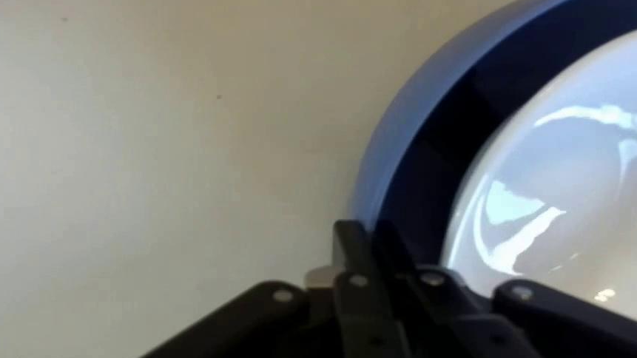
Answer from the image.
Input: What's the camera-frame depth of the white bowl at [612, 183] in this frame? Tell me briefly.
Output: 0.22 m or so.
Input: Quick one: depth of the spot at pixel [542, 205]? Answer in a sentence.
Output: That's 0.21 m.
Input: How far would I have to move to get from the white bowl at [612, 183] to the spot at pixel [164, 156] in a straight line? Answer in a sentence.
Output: The distance is about 0.17 m.
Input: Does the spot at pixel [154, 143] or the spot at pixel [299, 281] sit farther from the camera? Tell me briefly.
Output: Looks like the spot at pixel [299, 281].
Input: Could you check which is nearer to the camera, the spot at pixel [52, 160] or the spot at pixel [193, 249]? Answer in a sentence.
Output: I'd say the spot at pixel [52, 160].
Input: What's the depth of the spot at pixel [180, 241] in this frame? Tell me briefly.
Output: About 0.23 m from the camera.
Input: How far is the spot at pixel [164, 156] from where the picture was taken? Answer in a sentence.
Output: That's 0.21 m.
